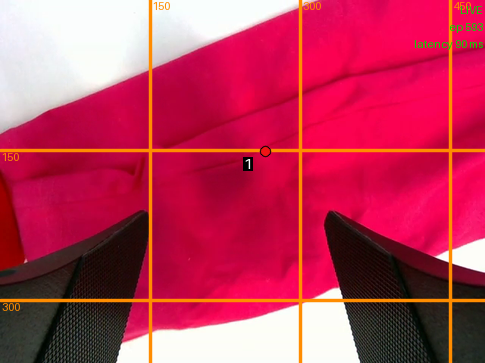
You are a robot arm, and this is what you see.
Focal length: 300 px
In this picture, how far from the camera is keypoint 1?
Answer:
Looks like 171mm.
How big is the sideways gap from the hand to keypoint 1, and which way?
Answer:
Best guess: 16mm to the right.
